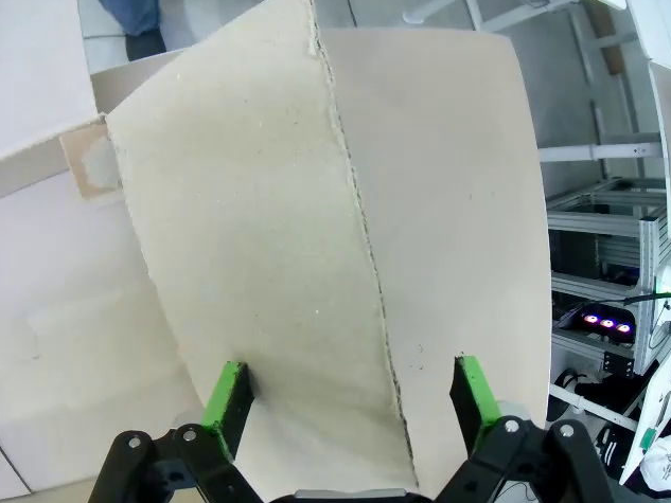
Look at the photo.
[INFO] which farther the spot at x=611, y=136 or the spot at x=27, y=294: spot at x=611, y=136
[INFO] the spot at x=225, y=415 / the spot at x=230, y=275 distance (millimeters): 47
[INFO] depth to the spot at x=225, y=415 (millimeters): 109
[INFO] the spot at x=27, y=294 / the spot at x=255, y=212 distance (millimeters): 240
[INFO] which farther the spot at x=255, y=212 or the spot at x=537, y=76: spot at x=537, y=76
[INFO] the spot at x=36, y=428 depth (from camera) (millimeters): 229
